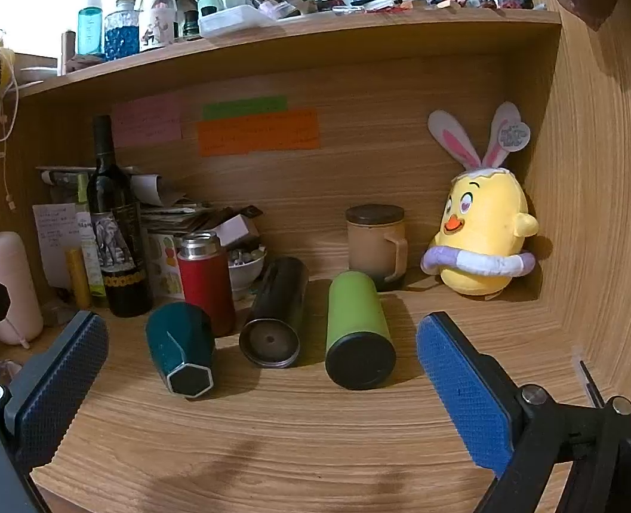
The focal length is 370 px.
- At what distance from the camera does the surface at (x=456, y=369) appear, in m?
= 0.092
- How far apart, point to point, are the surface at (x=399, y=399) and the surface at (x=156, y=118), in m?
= 0.592
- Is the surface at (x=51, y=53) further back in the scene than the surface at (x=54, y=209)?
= Yes
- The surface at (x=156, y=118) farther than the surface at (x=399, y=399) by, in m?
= 0.260
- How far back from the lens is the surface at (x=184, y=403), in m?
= 0.325
